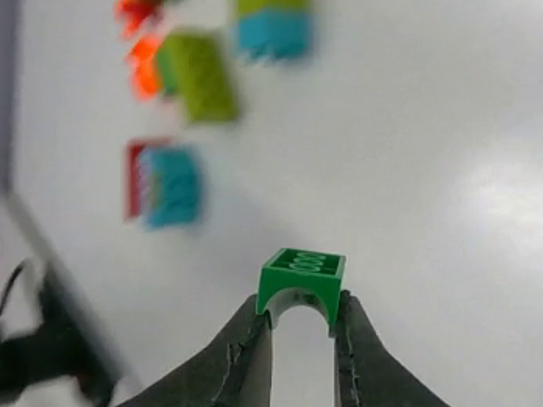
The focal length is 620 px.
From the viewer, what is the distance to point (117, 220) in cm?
55.0

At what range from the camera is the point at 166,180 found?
0.448 meters

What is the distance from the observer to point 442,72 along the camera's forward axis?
286 mm

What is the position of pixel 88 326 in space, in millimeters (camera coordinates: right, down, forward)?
(-183, 124, 627)

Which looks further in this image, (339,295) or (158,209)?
(158,209)

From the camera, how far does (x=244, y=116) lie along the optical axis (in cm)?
40.1

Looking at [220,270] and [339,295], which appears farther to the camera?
[220,270]

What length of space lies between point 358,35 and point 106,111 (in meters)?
0.289

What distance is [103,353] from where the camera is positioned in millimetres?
604

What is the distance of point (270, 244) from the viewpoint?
15.53 inches

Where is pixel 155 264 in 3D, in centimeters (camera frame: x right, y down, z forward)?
(-9.4, 5.0, 50.9)

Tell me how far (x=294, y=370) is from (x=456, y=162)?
178 millimetres

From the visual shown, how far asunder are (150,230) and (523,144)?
327 millimetres

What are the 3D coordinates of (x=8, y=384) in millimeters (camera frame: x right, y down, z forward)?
(-265, 183, 632)

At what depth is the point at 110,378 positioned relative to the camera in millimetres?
600

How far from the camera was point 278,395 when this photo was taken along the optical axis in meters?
0.403

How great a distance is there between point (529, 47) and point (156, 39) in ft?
0.979

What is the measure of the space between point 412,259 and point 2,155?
72.5 centimetres

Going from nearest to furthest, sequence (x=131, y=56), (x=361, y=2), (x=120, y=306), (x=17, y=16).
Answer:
(x=361, y=2) < (x=131, y=56) < (x=120, y=306) < (x=17, y=16)

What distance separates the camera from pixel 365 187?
1.080 feet

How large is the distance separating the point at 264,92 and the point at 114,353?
32.2 centimetres

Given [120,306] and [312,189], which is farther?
[120,306]

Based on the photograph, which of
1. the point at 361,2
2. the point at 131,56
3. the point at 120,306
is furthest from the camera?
the point at 120,306
